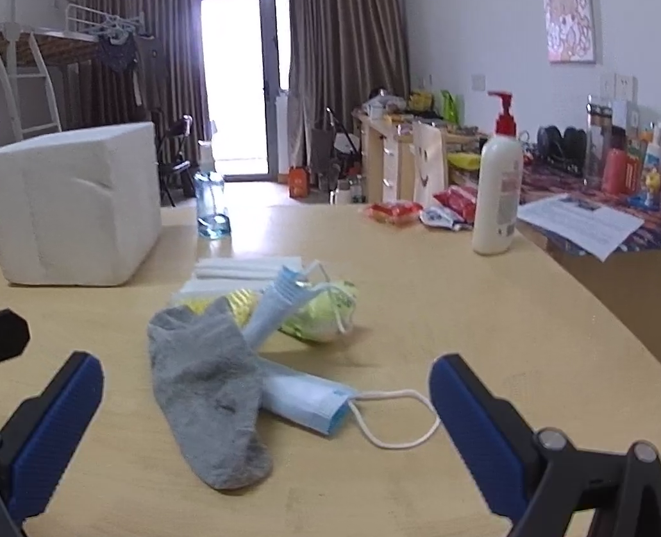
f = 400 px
Q: The point at 6,432 — depth?
1. 10.3 centimeters 2. 5.8 centimeters
A: 2
Q: Less than 41 centimeters from the camera: is that where the point at 283,449 is?
1. No 2. Yes
A: 2
Q: Could you work out the distance between the point at 181,7 and the point at 67,95?
1. 148.1 centimeters 2. 14.2 centimeters 3. 67.8 centimeters 4. 31.0 centimeters
A: 1
Q: Depth check: which is nearer the camera, the point at 248,239 or the point at 67,95?
1. the point at 248,239 2. the point at 67,95
A: 1
Q: I want the one farther from the camera, the point at 413,376 or the point at 181,7.
1. the point at 413,376 2. the point at 181,7
A: 2
Q: Find the depth of the point at 129,28.
1. 233.8 centimeters 2. 1125.0 centimeters 3. 394.7 centimeters 4. 666.4 centimeters
A: 1
Q: What's the straight distance from the point at 283,449 over to the point at 413,376?
1. 10.9 centimeters 2. 16.1 centimeters
A: 1
